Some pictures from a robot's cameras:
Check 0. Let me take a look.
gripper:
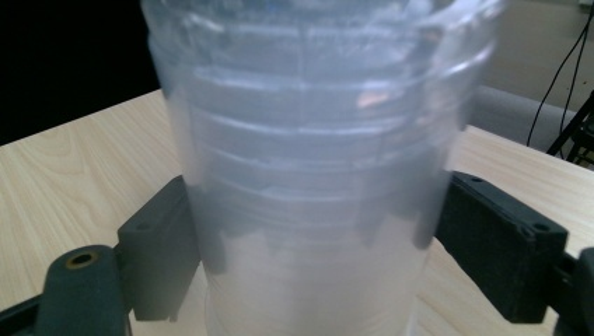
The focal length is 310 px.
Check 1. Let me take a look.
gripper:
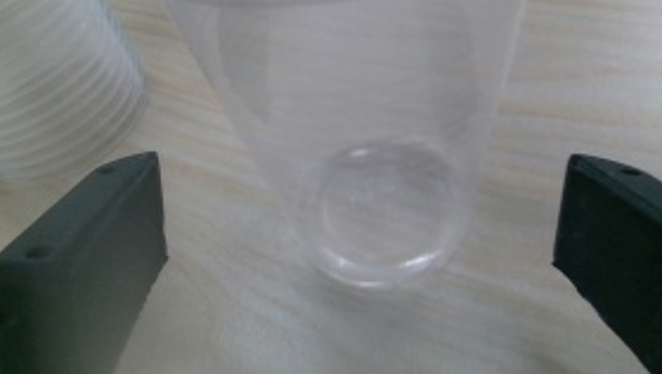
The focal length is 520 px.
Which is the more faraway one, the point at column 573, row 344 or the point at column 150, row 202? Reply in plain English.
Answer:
The point at column 573, row 344 is the more distant one.
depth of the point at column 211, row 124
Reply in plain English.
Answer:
The camera is 17.6 cm from the point at column 211, row 124.
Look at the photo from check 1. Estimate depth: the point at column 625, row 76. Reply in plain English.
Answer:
16.1 cm.
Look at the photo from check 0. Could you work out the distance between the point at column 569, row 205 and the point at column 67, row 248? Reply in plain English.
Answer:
About 41.1 cm.
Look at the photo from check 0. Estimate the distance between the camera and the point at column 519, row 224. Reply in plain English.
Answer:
6.8 cm or so.
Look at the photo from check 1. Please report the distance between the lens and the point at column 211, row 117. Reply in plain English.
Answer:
Looks like 17.9 cm.
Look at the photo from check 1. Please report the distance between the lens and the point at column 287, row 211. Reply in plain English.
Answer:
It's about 14.9 cm away.
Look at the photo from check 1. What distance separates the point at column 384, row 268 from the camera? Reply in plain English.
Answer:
Depth: 13.5 cm.
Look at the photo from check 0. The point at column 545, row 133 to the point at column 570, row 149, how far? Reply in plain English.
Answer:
Approximately 14.8 cm.
